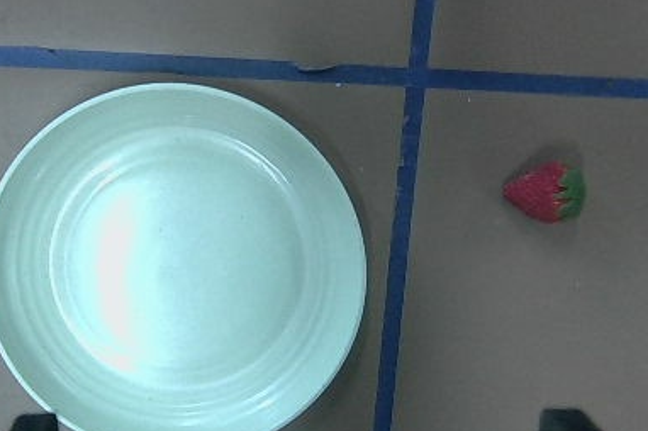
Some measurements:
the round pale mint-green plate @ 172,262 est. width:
0.198 m.
